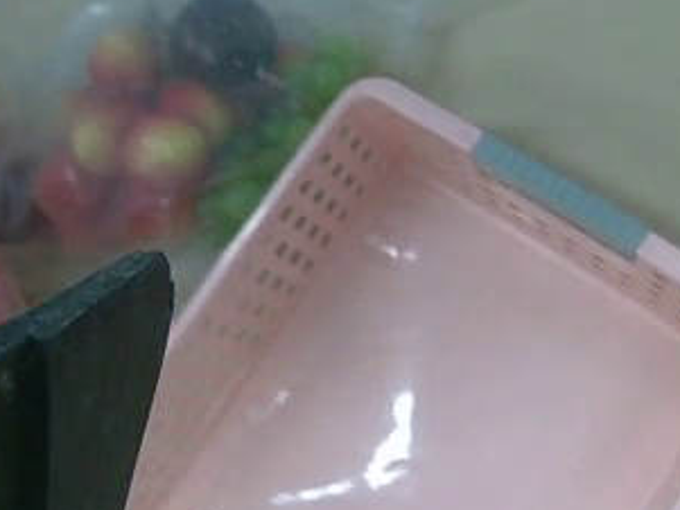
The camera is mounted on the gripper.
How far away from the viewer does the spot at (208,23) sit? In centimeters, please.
The depth is 43.6 centimetres.
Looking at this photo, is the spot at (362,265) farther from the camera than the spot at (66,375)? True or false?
true
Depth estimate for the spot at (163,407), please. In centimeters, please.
41.0 centimetres from the camera.
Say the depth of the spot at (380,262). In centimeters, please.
It's roughly 45.5 centimetres from the lens.
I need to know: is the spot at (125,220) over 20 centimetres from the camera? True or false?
true
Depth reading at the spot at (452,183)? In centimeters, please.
About 44.3 centimetres.
